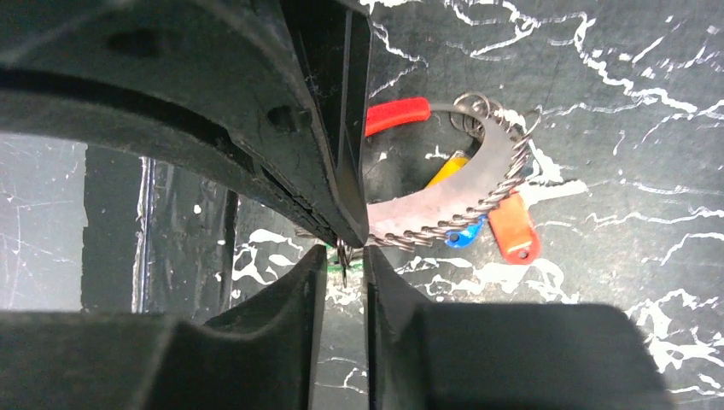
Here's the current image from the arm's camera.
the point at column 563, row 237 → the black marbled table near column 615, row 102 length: 8.2 cm
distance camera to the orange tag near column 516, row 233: 21.7 cm
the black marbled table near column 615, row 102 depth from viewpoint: 20.9 cm
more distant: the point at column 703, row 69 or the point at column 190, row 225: The point at column 190, row 225
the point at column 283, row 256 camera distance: 25.5 cm
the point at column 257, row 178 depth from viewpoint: 9.4 cm
